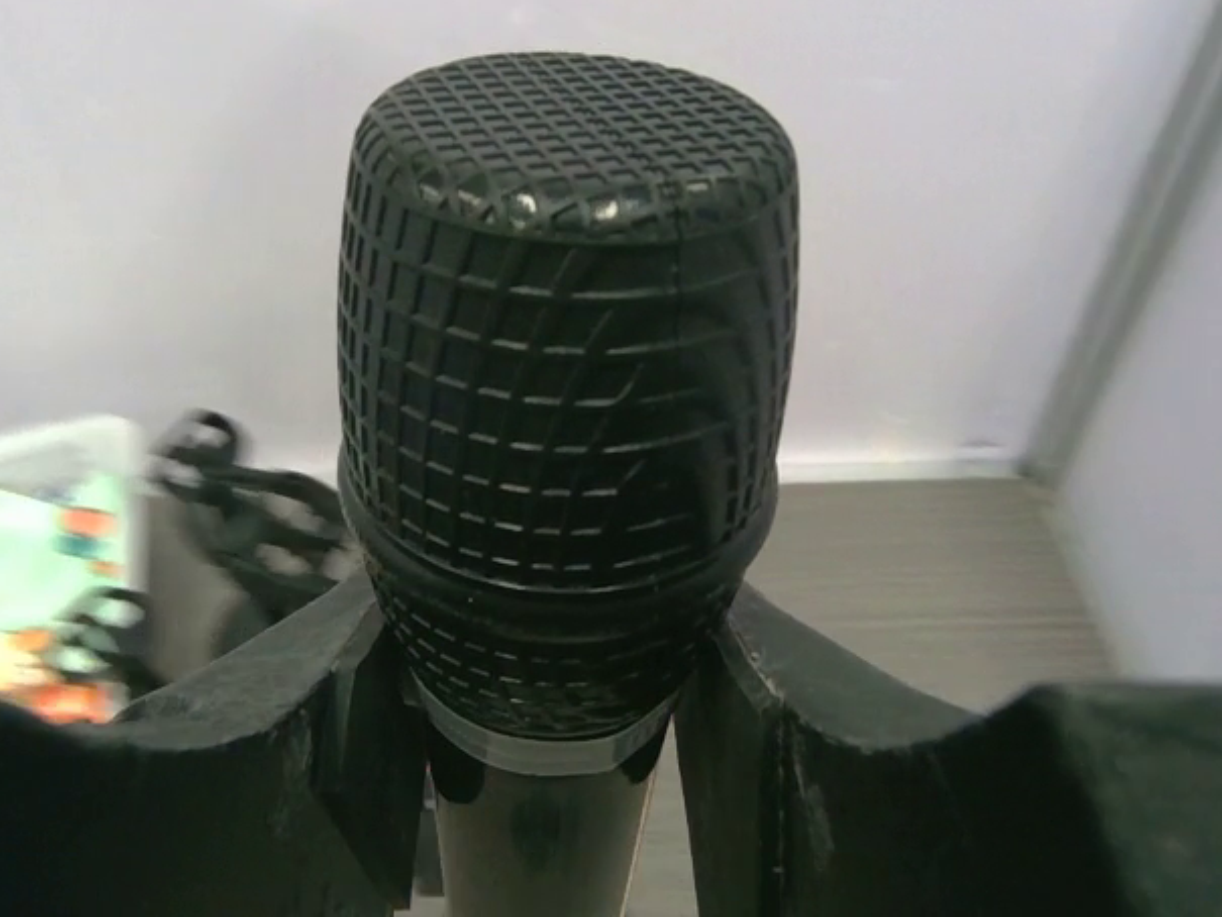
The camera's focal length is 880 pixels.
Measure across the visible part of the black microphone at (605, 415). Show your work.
True size ≈ 4.3 cm
Endpoints: (341, 403), (779, 423)
Size in pixels = √((779 - 341)² + (423 - 403)²) = 438 px
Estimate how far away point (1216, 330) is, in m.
0.553
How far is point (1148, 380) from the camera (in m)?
0.622
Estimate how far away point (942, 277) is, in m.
0.653
